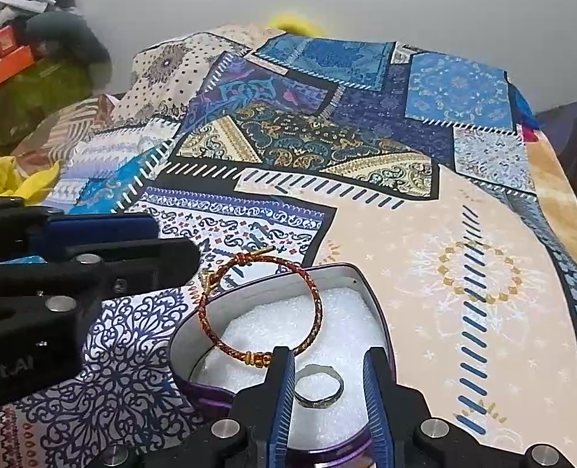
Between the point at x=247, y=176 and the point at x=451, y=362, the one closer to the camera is the point at x=451, y=362.
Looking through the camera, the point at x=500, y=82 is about 56 cm away.
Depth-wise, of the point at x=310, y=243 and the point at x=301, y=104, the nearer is the point at x=310, y=243.
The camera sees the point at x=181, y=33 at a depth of 136 cm.
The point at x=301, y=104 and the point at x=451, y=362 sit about 48 cm from each other.
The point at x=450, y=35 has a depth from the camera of 113 cm.
